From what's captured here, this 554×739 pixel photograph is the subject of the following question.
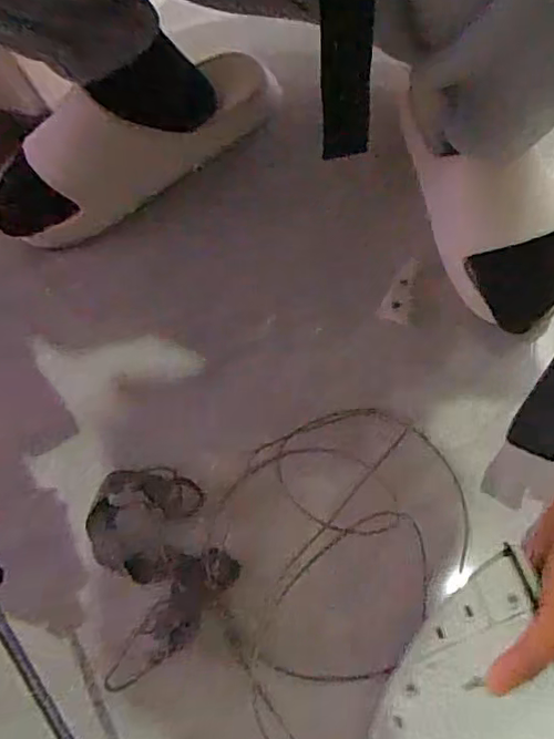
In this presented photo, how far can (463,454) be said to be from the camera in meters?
0.454

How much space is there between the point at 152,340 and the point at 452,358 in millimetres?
257

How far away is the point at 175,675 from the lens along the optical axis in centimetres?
43.9

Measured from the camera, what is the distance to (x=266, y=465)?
48.1 cm

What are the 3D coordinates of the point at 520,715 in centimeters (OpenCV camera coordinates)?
(13.4, 18.4, 32.6)

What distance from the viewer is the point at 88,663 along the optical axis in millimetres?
460

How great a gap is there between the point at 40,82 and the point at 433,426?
1.650 ft

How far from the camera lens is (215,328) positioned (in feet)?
1.890

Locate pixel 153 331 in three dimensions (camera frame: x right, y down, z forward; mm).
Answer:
(-93, -36, 574)

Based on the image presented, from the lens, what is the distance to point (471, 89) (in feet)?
1.128

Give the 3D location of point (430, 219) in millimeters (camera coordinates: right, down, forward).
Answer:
(142, -135, 531)

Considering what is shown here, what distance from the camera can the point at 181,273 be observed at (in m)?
0.593

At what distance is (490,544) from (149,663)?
0.234 metres

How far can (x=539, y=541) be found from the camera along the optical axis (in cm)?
34.6

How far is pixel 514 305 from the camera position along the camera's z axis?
46.2cm
